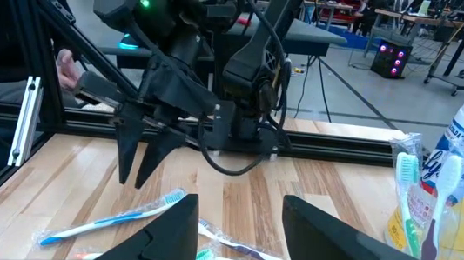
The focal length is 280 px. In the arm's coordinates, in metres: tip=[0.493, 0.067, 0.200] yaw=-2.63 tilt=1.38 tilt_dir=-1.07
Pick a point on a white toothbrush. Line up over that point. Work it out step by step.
White toothbrush: pixel (451, 170)
Where the gripper would land: below the image
Error right in the image ≈ 0.178 m
Error up in the image ≈ 0.098 m
Image right, in the arm's axes = (cos(yaw), sin(yaw)) = (cos(-2.63), sin(-2.63)) = (-0.872, -0.490)
Image up, in the arm's axes = (-sin(yaw), cos(yaw)) = (0.490, -0.872)
Move = error right × image right + error up × image up = 0.178 × (-0.872, -0.490) + 0.098 × (0.490, -0.872) = (-0.107, -0.173) m
New position = tip + move = (0.493, 0.067) + (-0.107, -0.173) = (0.386, -0.106) m
Length of the move = √((-0.107)² + (-0.173)²) = 0.203 m
Lined up to begin with (within 0.02 m)? 0.203 ≥ 0.02, so no
